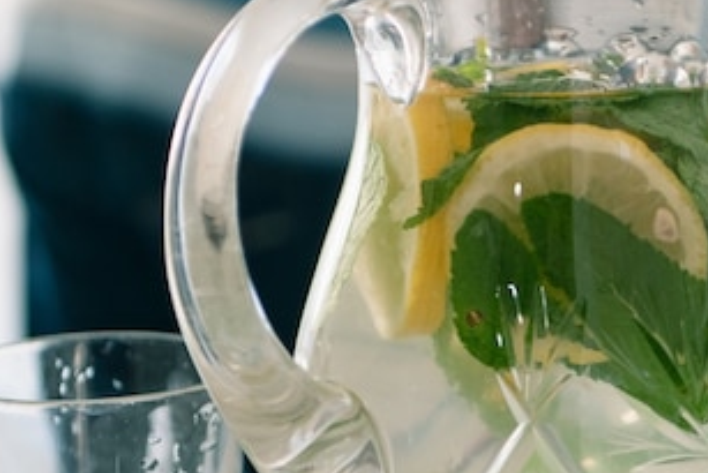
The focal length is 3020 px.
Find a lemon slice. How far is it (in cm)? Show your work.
Pixel: (591, 181)
Edge pixels: (478, 160), (702, 218)
Size in pixels = sqrt((702 - 478)**2 + (218 - 160)**2) = 231 px
True size ~ 6.0 cm
Depth = focal length * true size / size in pixels = 3020 * 6.0 / 231 = 78.4 cm
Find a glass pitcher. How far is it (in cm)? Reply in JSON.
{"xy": [533, 340], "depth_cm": 78.0}
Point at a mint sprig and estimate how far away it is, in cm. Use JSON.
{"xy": [630, 314], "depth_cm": 78.0}
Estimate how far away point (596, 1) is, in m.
0.797
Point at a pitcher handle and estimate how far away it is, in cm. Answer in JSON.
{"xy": [213, 257], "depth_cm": 77.3}
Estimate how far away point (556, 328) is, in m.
0.780
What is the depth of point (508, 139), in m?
0.786
